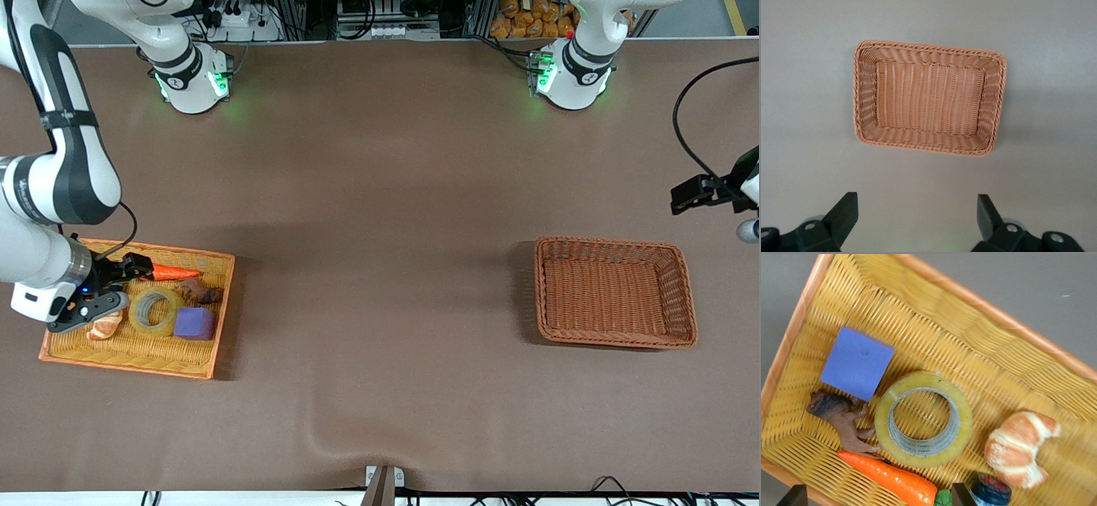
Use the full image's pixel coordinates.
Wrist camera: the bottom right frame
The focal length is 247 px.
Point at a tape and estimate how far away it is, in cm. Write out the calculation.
Position in the image: (924, 379)
Opposite edges: (885, 392), (962, 450)
Apparent span = √((962 - 885)² + (450 - 392)²) = 96 px
True span ≈ 11.0 cm
Depth = focal length × true span / apparent span = 247 × 11.0 / 96 = 28.3 cm
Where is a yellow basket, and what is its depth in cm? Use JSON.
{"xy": [775, 380], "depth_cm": 26.3}
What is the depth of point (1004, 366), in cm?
29.6
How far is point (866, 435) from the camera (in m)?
0.320
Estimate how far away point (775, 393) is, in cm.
27.2
